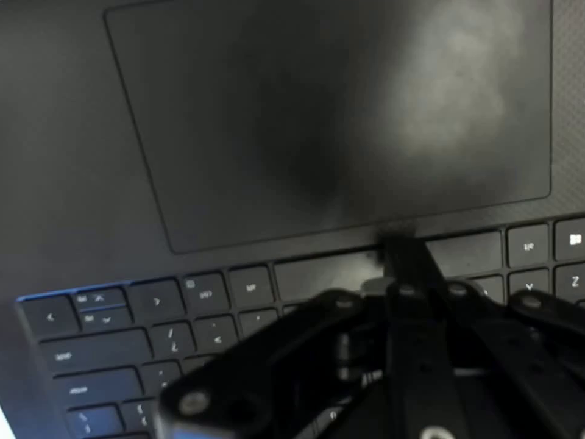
1. How far does the camera sit from the spot at pixel (112, 214) in inches?
6.7
2. Say which is more distant from the camera: the touchpad near (345, 116) or the keyboard near (100, 347).
keyboard
3. What is the distance between the camera and the space bar near (326, 271) in inches?
6.9
4. If I drew a straight line from the touchpad near (345, 116) to the space bar near (326, 271), how long would it be in inches?
2.3
5. Work out how much farther the spot at pixel (581, 129) lies from the camera than the spot at pixel (421, 363) does. (in inches)
2.6
